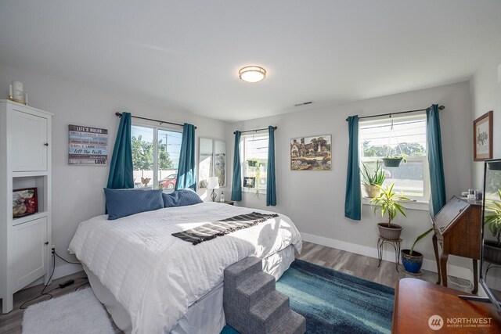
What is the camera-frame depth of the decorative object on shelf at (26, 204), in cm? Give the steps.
Edge pixels: (24, 188), (24, 216)
Physical size parallel to the image plane ≈ 31.6 cm
Size in the image = 216 - 188 = 28 px
Focal length ≈ 210 px
Depth = focal length · physical size / size in the image = 210 · 31.6 / 28 = 237.0 cm
